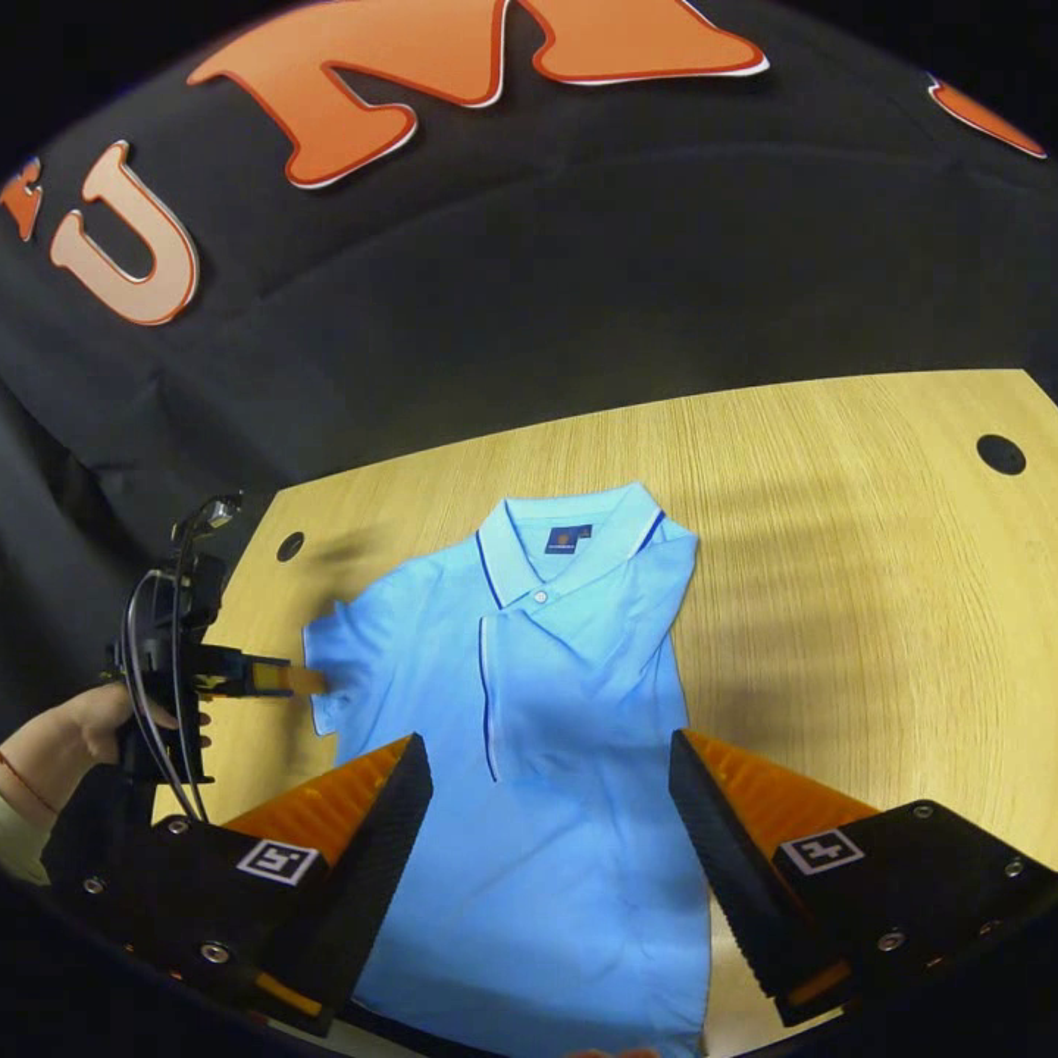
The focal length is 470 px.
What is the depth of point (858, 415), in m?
0.367
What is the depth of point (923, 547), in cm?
27.1
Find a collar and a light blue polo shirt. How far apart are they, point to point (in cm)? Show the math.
Collar: pixel (628, 526), depth ≈ 39.0 cm
Light blue polo shirt: pixel (497, 651), depth ≈ 36.6 cm
Offset across the image ≈ 15.7 cm
Depth offset = 39.0 - 36.6 = 2.4 cm
Distance = √(offset across the image² + depth offset²) = √(15.7² + 2.4²) = 15.9 cm
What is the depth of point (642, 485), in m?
0.426
